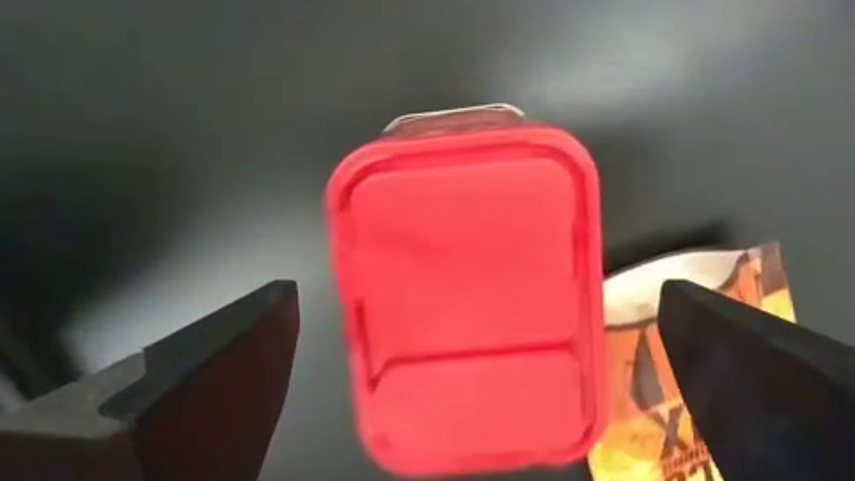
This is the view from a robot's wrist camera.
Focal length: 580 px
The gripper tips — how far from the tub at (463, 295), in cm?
approx. 0.9 centimeters
